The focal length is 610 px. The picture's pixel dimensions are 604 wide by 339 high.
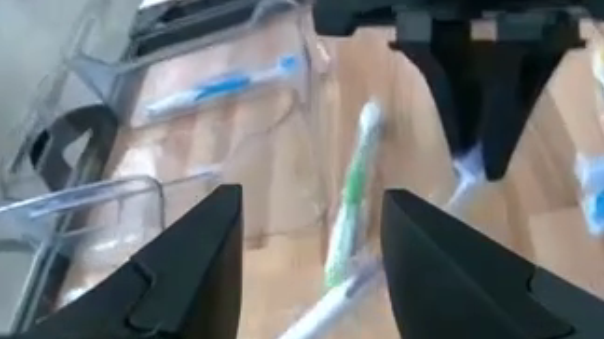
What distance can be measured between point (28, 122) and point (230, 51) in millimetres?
230

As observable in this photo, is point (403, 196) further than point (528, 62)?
No

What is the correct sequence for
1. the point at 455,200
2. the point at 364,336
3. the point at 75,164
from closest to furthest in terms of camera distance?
the point at 364,336 < the point at 455,200 < the point at 75,164

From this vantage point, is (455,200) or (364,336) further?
(455,200)

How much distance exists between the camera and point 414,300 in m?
0.09

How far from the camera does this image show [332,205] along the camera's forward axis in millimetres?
459

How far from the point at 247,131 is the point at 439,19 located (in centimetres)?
28.9

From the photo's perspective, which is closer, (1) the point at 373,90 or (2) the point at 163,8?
(1) the point at 373,90

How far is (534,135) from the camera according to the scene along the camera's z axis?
1.439 ft

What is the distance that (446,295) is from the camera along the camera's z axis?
0.264 feet

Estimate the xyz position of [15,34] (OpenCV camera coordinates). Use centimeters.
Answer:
(-167.2, -78.6, 335.6)

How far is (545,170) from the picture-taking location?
415 mm

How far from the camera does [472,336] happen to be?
74 mm

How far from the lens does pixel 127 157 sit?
59.4 centimetres

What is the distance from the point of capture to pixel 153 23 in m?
0.73

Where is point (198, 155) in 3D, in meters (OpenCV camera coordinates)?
(-0.096, -0.013, 0.554)

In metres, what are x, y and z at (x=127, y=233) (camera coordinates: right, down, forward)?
(-0.149, 0.054, 0.510)

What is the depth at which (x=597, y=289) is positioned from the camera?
1.148ft

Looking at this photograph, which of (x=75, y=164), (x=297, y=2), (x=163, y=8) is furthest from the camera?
(x=163, y=8)

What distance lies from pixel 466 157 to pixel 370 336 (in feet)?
0.42

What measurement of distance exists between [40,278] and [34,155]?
0.395 feet

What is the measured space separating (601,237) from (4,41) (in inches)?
142.60

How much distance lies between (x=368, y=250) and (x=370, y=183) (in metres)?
0.06
